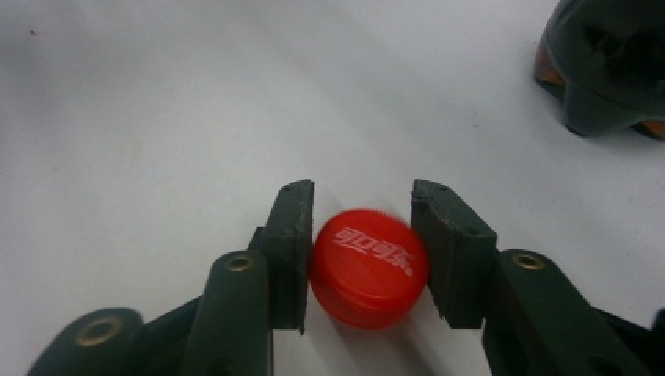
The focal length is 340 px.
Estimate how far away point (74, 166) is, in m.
0.14
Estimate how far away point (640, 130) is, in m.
0.12
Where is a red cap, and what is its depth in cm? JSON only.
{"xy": [367, 271], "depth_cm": 7.1}
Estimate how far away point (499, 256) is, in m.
0.07
